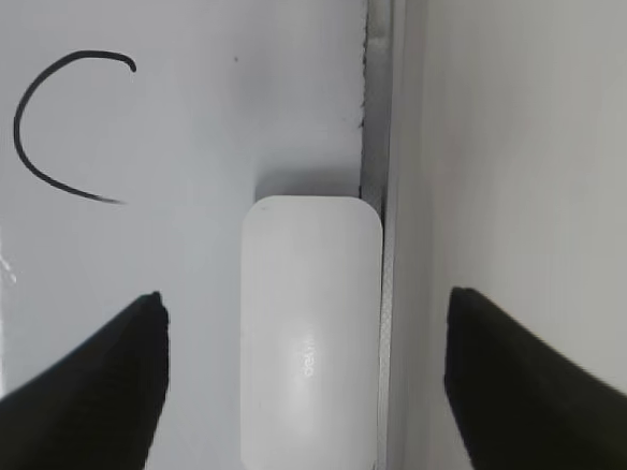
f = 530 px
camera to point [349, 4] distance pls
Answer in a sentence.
The picture puts point [349, 4] at a depth of 241 mm.
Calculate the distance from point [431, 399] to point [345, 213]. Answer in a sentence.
Measured in 3D, the distance from point [431, 399] to point [345, 213] is 113 mm.
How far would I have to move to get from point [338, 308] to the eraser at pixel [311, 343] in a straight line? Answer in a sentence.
The straight-line distance between point [338, 308] and the eraser at pixel [311, 343] is 21 mm.
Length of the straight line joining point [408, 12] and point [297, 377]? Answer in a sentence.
The straight-line distance between point [408, 12] and point [297, 377] is 179 mm.
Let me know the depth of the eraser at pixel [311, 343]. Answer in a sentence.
The camera sees the eraser at pixel [311, 343] at a depth of 245 mm.
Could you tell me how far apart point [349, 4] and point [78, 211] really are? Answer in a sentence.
The straight-line distance between point [349, 4] and point [78, 211] is 164 mm.
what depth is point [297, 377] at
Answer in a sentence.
The camera sees point [297, 377] at a depth of 247 mm.
